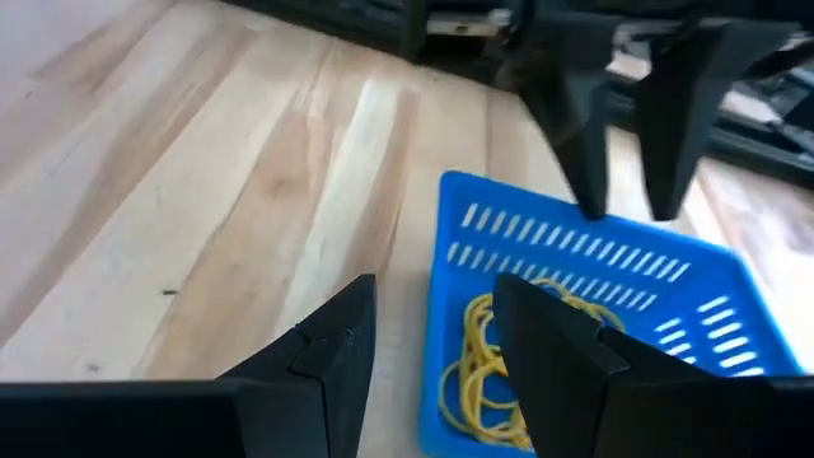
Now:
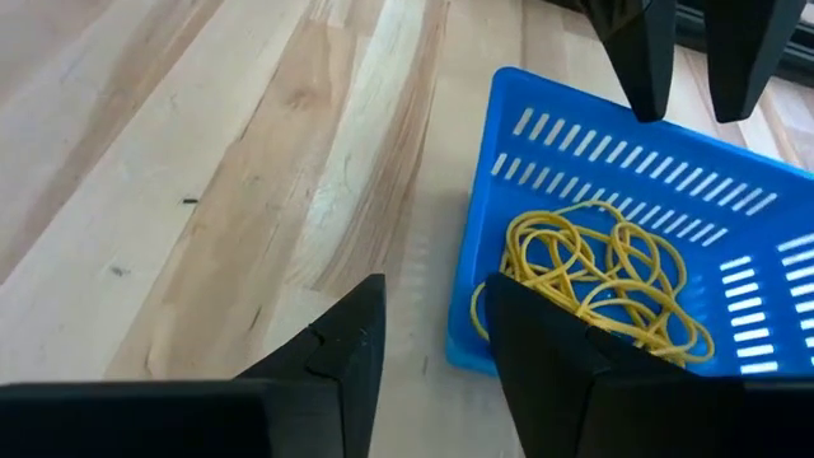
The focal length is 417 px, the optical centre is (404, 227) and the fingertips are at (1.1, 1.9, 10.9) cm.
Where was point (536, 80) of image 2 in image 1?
[480, 181]
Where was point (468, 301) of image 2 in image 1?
[436, 387]
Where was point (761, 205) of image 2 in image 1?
[679, 273]
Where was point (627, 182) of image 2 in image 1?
[566, 260]
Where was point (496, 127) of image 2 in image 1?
[447, 221]
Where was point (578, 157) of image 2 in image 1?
[521, 241]
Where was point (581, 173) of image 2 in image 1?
[526, 256]
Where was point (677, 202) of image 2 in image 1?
[611, 275]
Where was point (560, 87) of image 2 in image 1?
[503, 186]
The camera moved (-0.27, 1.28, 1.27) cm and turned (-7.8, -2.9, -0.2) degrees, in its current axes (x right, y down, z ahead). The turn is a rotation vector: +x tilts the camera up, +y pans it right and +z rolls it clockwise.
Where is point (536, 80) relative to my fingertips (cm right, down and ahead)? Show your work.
Match in image 1: (480, 181)
Lens distortion: small
With the camera's turn undone = (480, 181) rotated by (7.8, 2.9, 0.2) degrees = (505, 122)
Parallax in y = 122 - 80 = 42 px
Pixels from centre = 122 - 227 = -105 px
Depth = (focal length * move down - pixels from centre * move ahead) / parallax = (417 * 1.28 - (-105) * 1.27) / 42 = (533.76 - (-133.35)) / 42 = 667.11 / 42 = 15.9 cm
Right of the camera = (x - centre x) * depth / focal length = (536 - 404) * 15.9 / 417 = 5.0 cm
Down from the camera = (y - centre y) * depth / focal length = (80 - 227) * 15.9 / 417 = -5.6 cm
From the fingertips = (right, down, depth) - fingertips = (5.0, -5.6, 15.9) - (1.1, 1.9, 10.9) = (3.9, -7.5, 5.0) cm
Would the fingertips close on that exact spot? no
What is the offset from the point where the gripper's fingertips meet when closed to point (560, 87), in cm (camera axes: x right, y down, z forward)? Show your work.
Match in image 1: (503, 186)
Lens distortion: small
With the camera's turn undone = (503, 186) rotated by (7.8, 2.9, 0.2) degrees = (528, 127)
Parallax in y = 127 - 87 = 40 px
Pixels from centre = 127 - 227 = -100 px
Depth = (focal length * move down - pixels from centre * move ahead) / parallax = (417 * 1.28 - (-100) * 1.27) / 40 = (533.76 - (-127)) / 40 = 660.76 / 40 = 16.5 cm
Right of the camera = (x - centre x) * depth / focal length = (560 - 404) * 16.5 / 417 = 6.2 cm
Down from the camera = (y - centre y) * depth / focal length = (87 - 227) * 16.5 / 417 = -5.5 cm
From the fingertips = (right, down, depth) - fingertips = (6.2, -5.5, 16.5) - (1.1, 1.9, 10.9) = (5.1, -7.4, 5.6) cm
Would the fingertips close on that exact spot? no
